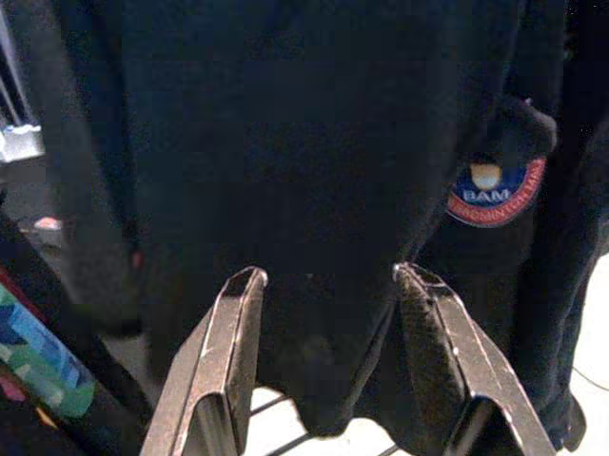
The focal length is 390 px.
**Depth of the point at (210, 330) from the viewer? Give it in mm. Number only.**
81

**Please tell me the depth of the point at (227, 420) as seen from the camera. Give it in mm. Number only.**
69

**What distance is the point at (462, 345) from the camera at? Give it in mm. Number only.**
76

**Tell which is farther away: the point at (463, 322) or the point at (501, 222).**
point at (501, 222)

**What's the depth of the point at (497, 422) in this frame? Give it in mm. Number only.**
64

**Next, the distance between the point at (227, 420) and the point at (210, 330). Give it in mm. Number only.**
18

